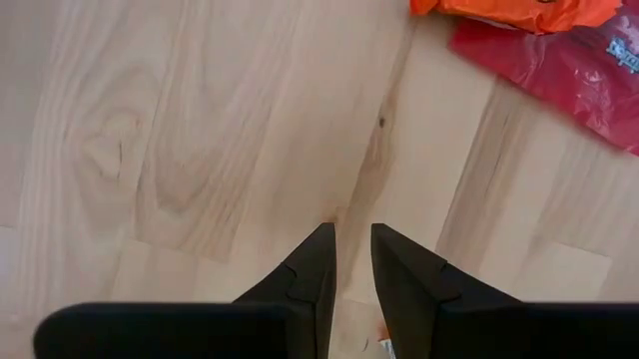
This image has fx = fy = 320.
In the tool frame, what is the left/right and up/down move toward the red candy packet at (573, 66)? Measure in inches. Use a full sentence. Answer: To center the red candy packet at (573, 66) on the tool axis, the gripper moves 4.0 inches right and 2.2 inches up.
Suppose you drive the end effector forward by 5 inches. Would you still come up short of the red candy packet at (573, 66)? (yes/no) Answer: No
